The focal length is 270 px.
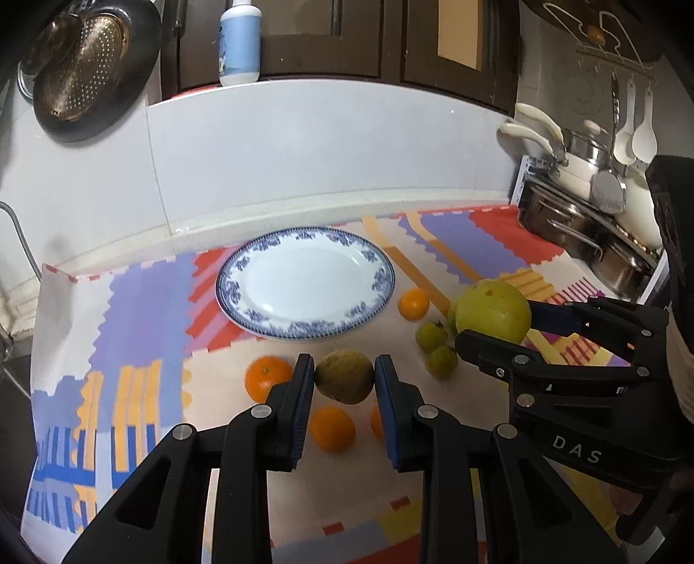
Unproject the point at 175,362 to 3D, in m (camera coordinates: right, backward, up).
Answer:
(-0.170, -0.224, -0.069)

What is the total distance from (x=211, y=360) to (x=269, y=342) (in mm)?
62

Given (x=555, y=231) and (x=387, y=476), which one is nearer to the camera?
(x=387, y=476)

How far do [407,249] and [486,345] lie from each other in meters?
0.291

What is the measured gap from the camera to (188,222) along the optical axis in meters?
0.348

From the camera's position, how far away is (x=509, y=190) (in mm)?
537

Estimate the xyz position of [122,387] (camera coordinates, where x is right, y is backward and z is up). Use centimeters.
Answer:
(-22.8, -19.2, -9.5)

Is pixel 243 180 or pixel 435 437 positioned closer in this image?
pixel 435 437

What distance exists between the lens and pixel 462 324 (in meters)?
0.140

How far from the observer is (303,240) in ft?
1.276

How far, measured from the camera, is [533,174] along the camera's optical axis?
1.481 ft

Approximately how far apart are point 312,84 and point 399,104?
14.3cm

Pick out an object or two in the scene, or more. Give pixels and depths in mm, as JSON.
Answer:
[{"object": "patterned mat", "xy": [143, 304], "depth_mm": 284}, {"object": "large yellow-green citrus fruit", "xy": [492, 310], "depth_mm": 121}, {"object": "blue-rimmed plate", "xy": [378, 304], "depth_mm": 285}, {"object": "small brownish-green fruit", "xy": [345, 376], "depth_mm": 110}]

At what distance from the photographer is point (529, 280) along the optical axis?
1.159 ft

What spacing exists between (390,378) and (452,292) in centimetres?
25.9

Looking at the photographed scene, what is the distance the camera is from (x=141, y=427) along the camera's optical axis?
0.543 ft

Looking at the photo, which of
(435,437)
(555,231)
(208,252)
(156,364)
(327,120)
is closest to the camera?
(435,437)

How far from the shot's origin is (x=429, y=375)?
22.9cm
